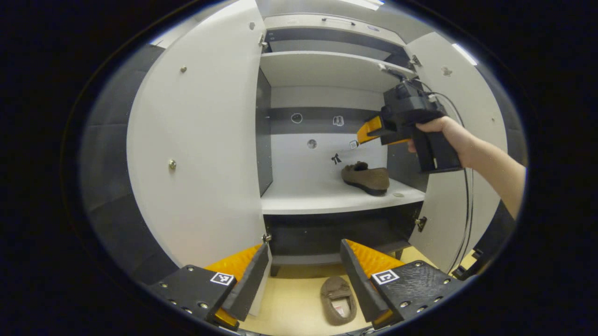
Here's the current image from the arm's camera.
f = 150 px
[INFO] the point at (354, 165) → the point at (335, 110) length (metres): 0.28
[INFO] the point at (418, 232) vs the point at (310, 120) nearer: point at (418, 232)
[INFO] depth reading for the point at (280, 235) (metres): 0.46
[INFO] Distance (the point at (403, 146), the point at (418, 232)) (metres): 0.35
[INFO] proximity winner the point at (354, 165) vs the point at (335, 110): point at (354, 165)
